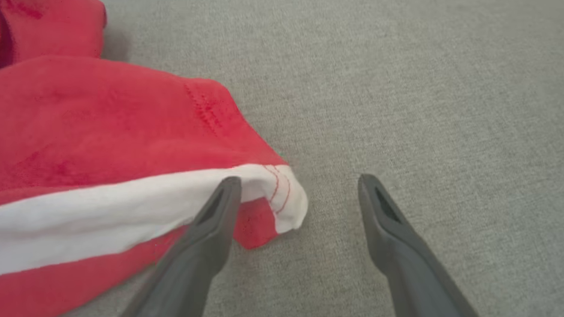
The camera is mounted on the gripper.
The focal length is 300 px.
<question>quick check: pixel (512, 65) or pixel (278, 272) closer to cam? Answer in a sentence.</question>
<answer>Depth-wise, of pixel (512, 65) and pixel (278, 272), the nearer is pixel (278, 272).</answer>
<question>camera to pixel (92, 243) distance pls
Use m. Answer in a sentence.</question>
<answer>From the lens, pixel (92, 243) is about 0.128 m away.</answer>
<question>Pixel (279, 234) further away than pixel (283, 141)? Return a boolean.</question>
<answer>False</answer>
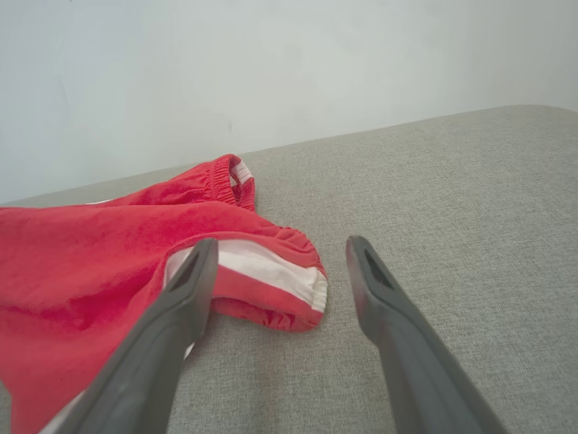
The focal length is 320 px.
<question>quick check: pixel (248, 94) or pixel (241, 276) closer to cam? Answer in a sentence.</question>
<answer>Depth-wise, of pixel (248, 94) and pixel (241, 276), the nearer is pixel (241, 276).</answer>
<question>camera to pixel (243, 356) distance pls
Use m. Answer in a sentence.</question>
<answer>From the lens, pixel (243, 356) is about 0.174 m away.</answer>
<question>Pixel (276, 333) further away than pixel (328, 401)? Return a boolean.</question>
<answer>True</answer>
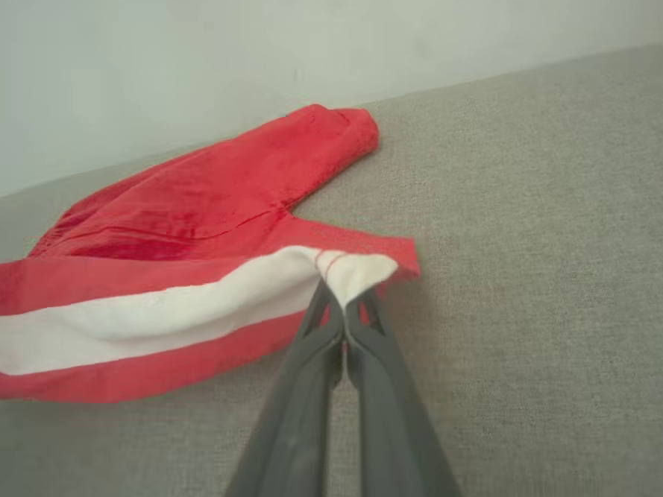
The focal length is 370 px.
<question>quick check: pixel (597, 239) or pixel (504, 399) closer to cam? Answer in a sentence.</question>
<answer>Depth-wise, of pixel (597, 239) and pixel (504, 399), the nearer is pixel (504, 399).</answer>
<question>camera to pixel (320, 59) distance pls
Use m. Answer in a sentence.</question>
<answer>From the lens, pixel (320, 59) is about 0.522 m away.</answer>
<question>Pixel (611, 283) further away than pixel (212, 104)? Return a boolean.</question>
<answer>False</answer>
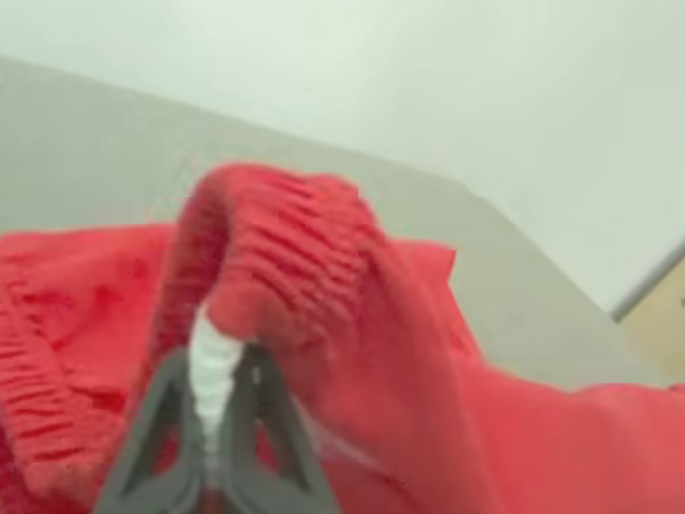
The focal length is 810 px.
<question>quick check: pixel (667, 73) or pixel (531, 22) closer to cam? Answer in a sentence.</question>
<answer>Depth-wise, of pixel (667, 73) and pixel (531, 22), the nearer is pixel (531, 22).</answer>
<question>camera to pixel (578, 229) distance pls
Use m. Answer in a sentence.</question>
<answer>From the lens, pixel (578, 229) is about 1.108 m away.</answer>
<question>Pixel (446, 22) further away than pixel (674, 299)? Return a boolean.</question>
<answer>False</answer>
